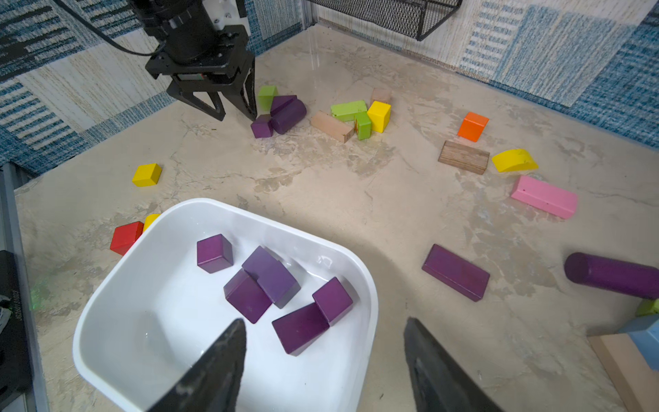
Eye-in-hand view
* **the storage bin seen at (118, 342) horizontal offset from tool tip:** 19.8 centimeters to the left
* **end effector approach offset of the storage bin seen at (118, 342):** 7.7 centimeters
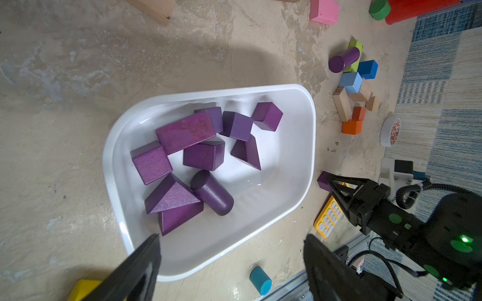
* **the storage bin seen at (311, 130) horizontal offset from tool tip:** 11.2 centimeters to the right
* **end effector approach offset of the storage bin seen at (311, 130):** 16.1 centimeters
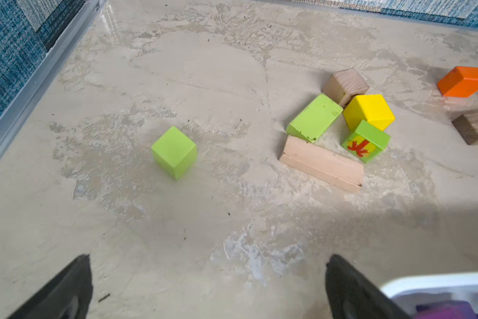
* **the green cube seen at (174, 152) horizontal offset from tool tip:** 3.2 centimeters to the left
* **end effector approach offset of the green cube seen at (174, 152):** 11.9 centimeters
